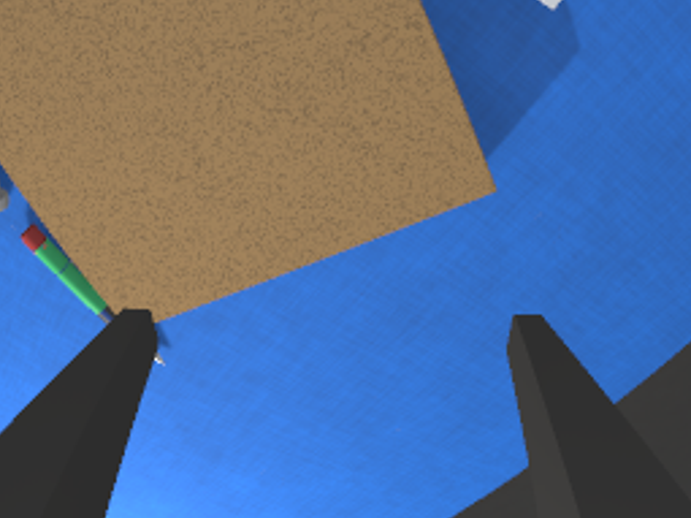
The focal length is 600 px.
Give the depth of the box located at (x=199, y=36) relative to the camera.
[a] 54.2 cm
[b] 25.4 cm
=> b
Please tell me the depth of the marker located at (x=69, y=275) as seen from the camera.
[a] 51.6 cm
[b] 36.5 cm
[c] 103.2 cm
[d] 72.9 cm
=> b
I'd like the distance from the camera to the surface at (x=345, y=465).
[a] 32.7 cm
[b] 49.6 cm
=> b
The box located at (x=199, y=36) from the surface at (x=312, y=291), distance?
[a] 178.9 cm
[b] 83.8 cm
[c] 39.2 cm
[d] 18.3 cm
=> d
